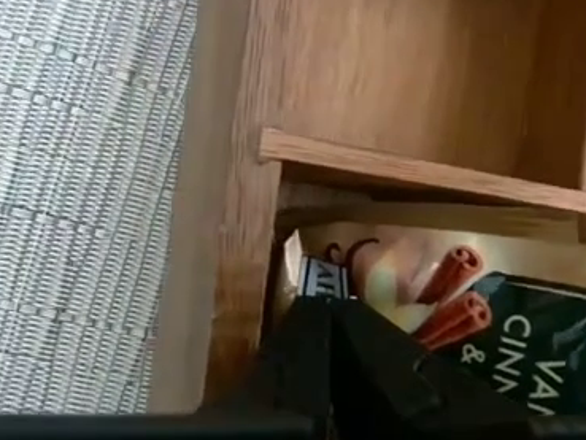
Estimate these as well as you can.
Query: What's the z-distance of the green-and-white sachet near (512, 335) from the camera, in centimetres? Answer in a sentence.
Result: The range from the camera to the green-and-white sachet near (512, 335) is 9.7 centimetres.
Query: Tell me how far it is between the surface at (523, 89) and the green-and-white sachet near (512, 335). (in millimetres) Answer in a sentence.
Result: The distance of the surface at (523, 89) from the green-and-white sachet near (512, 335) is about 69 millimetres.
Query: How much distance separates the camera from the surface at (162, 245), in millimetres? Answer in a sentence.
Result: Measured from the camera, the surface at (162, 245) is 119 millimetres away.
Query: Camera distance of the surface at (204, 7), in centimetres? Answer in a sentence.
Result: The camera is separated from the surface at (204, 7) by 11.3 centimetres.
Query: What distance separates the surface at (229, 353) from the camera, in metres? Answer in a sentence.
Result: The distance from the camera to the surface at (229, 353) is 0.080 metres.
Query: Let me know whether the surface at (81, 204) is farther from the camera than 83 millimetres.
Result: Yes
